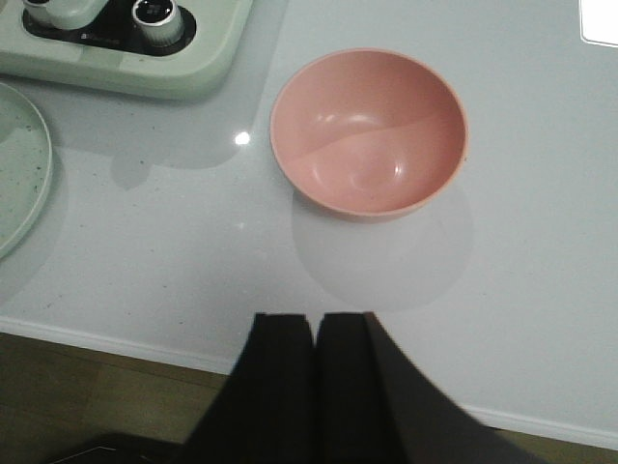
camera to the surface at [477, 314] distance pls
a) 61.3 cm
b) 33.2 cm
b
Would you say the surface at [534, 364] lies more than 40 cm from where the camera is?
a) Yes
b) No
b
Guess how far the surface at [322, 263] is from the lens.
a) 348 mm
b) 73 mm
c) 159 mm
a
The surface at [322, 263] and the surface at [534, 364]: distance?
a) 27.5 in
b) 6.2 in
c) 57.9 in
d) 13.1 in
b
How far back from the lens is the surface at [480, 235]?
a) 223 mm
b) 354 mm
b
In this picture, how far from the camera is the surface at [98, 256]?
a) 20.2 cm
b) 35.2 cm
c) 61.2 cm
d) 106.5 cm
b
